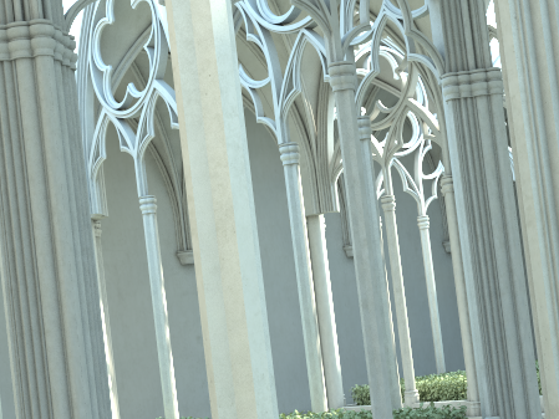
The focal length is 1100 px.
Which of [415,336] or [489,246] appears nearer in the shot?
[489,246]

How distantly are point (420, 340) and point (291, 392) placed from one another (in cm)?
423

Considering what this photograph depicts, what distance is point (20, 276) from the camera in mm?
7553

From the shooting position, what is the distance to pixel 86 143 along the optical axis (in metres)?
16.9

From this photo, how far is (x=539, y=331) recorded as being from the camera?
3872mm

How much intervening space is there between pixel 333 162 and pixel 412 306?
335 inches

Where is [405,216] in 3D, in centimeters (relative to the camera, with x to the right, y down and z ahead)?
(313, 19, 2749)

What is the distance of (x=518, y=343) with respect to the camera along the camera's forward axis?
10237 millimetres

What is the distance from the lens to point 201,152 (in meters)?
3.07

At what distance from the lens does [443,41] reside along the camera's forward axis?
420 inches

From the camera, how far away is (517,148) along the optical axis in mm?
3959

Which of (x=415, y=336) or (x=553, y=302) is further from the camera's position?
(x=415, y=336)

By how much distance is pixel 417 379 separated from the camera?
746 inches

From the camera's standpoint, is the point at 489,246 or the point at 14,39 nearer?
the point at 14,39

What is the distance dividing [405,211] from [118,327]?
862 cm

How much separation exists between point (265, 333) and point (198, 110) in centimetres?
65

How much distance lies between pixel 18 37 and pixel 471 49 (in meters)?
4.64

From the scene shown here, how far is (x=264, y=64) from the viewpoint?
64.3 ft

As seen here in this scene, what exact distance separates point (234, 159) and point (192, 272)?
2053 cm

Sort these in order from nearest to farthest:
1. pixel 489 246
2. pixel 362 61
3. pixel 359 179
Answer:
pixel 359 179 < pixel 489 246 < pixel 362 61

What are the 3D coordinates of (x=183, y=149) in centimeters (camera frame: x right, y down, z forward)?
(-26, -16, 309)

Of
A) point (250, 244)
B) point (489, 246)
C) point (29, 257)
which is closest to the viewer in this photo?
point (250, 244)

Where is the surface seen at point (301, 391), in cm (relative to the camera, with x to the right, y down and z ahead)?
(50, 409, 2464)
